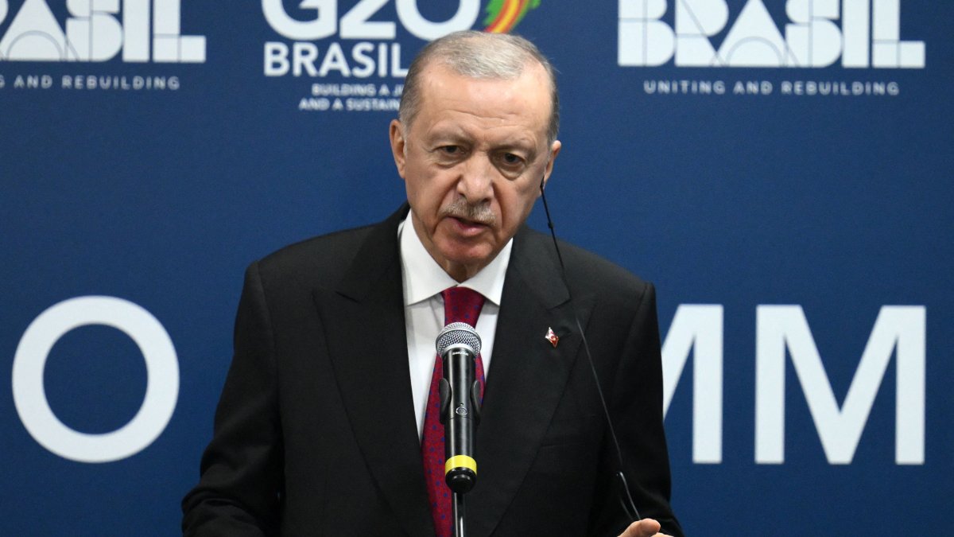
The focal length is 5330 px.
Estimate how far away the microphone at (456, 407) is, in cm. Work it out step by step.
Edges: (459, 321), (459, 493)
Real span parallel to the image plane ≈ 16.6 cm
Span in the image = 493 - 321 = 172 px
Distance from the camera = focal length · real span / span in the image = 5330 · 16.6 / 172 = 514.4 cm
